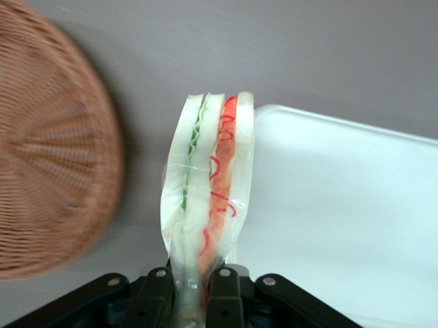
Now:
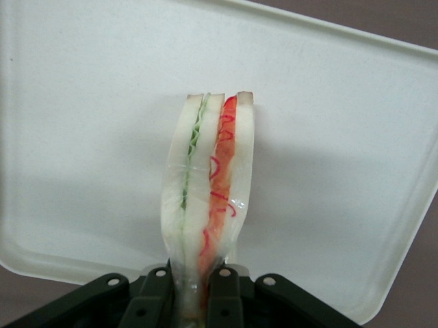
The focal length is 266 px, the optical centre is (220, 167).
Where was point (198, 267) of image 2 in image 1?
moved
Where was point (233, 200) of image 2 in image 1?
moved
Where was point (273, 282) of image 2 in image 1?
on the gripper
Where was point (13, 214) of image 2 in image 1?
hidden
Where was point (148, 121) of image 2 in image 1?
[330, 204]
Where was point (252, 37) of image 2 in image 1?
[409, 152]
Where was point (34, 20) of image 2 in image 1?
[266, 142]
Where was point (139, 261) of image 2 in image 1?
hidden
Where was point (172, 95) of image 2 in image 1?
[349, 187]
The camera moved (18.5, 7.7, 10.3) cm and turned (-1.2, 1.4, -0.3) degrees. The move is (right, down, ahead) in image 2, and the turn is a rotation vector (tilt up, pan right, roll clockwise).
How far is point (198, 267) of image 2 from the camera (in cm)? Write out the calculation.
In image 1: it moved, so can't triangulate
Depth by eye ~ 12.3 cm
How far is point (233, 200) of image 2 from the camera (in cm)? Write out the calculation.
In image 1: it moved, so can't triangulate
Depth by eye ~ 13.9 cm
